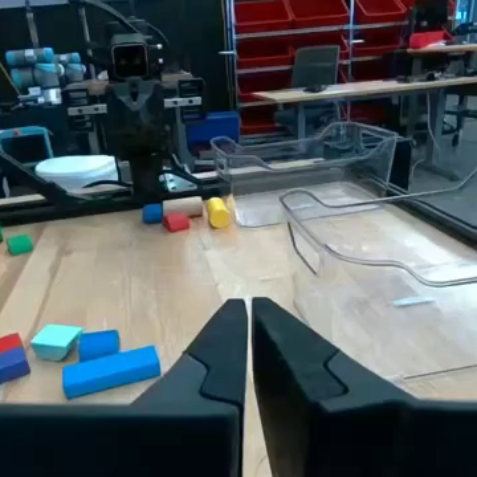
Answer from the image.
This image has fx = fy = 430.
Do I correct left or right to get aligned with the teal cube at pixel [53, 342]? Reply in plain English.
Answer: Hmm, left.
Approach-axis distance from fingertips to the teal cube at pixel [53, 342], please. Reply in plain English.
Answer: 0.221 metres forward.
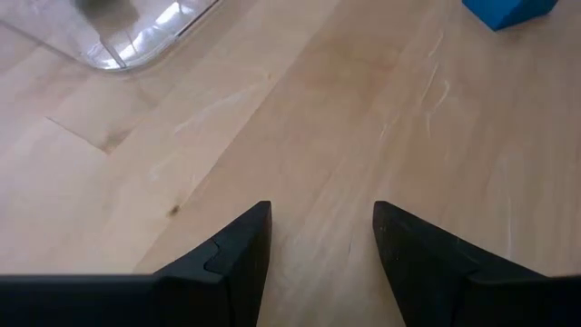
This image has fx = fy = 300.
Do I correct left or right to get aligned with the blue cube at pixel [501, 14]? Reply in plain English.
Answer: Hmm, right.
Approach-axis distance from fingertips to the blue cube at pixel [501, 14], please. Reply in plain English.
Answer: 0.077 metres forward.
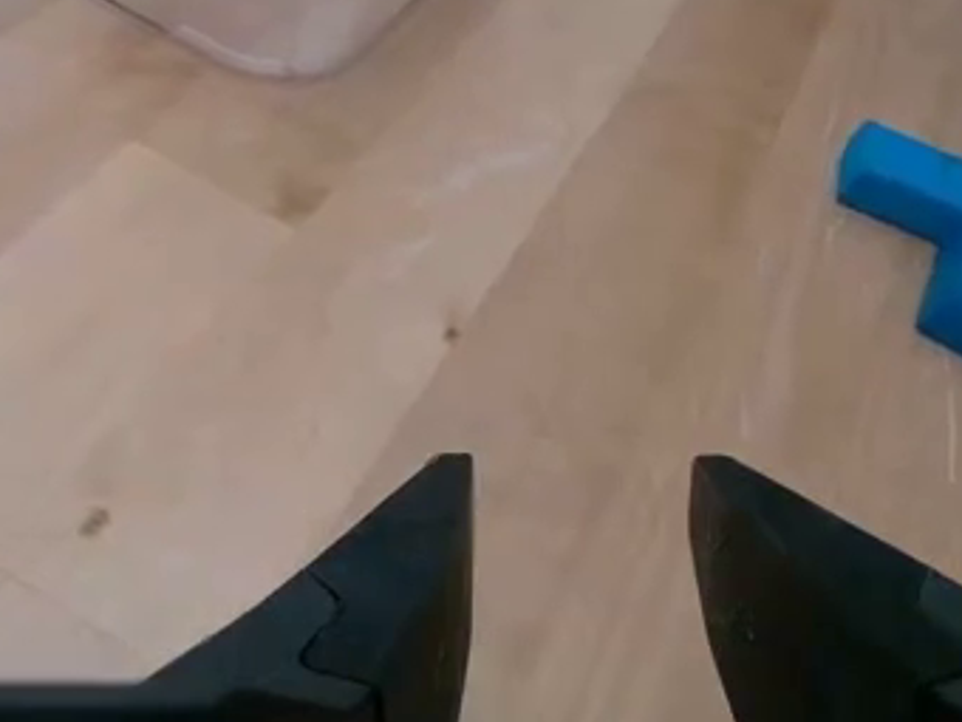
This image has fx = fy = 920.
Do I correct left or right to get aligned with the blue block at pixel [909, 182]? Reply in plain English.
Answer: Hmm, right.
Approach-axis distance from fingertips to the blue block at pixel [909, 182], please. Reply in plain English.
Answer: 0.165 metres forward.
